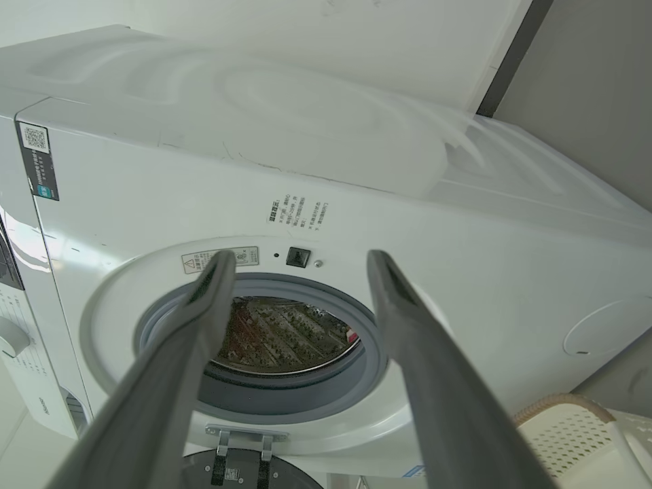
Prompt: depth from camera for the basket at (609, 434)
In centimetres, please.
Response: 34.8 cm

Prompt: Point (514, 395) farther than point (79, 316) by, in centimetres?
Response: 15.6 cm

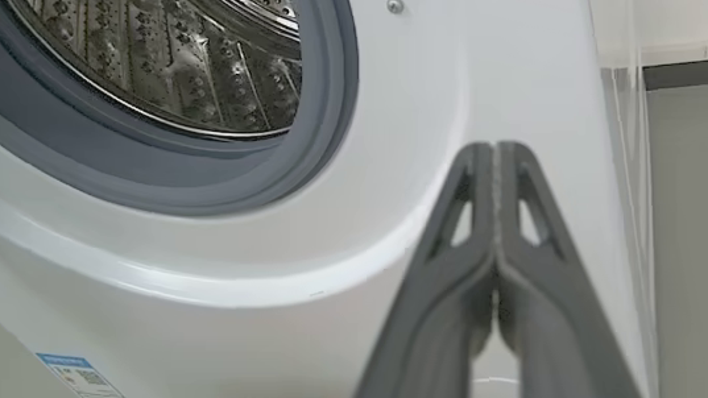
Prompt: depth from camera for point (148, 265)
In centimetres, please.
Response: 59.9 cm

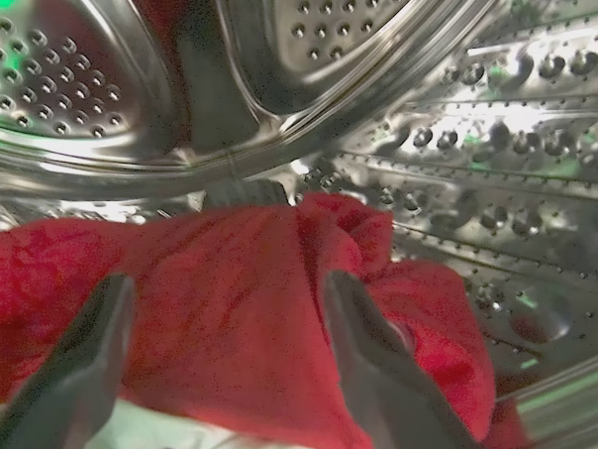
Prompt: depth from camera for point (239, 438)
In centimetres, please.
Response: 15.8 cm

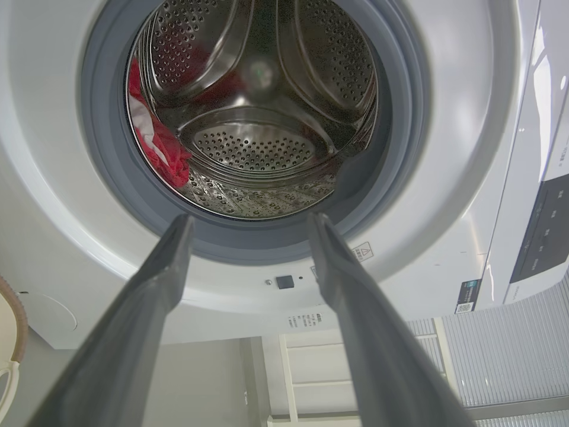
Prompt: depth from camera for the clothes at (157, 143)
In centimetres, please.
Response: 42.4 cm

